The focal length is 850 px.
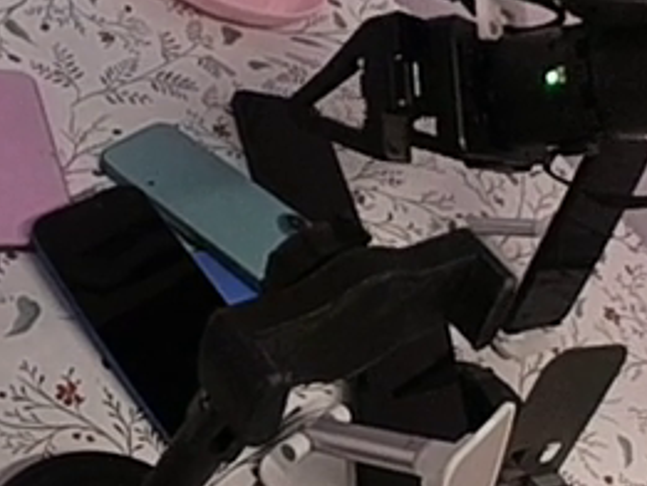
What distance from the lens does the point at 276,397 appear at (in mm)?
172

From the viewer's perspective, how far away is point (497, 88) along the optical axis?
381 mm

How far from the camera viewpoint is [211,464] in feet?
0.821

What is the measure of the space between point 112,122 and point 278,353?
15.05 inches

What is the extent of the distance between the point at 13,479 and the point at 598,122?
0.296 m

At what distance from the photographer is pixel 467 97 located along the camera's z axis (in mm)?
378

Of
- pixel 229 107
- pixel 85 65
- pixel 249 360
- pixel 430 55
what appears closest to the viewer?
pixel 249 360

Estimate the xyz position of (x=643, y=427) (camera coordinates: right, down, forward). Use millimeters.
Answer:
(232, 133, 573)

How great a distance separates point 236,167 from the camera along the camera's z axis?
55.8 cm

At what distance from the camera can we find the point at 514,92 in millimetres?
377

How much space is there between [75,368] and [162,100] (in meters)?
0.239

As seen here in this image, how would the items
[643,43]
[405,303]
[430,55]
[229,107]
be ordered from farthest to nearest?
1. [229,107]
2. [430,55]
3. [643,43]
4. [405,303]

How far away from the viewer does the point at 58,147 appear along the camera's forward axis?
489 millimetres

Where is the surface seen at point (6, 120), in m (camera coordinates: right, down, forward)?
(-0.188, -0.073, 0.475)

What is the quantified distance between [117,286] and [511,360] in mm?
272

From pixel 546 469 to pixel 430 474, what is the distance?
152 mm

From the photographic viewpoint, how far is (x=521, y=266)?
0.636m

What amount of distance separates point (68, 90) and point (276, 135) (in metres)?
0.149

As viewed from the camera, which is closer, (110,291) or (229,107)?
(110,291)

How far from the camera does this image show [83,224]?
0.431 meters

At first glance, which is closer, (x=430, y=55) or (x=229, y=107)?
(x=430, y=55)

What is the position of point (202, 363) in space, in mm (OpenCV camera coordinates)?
(-26, 26, 183)
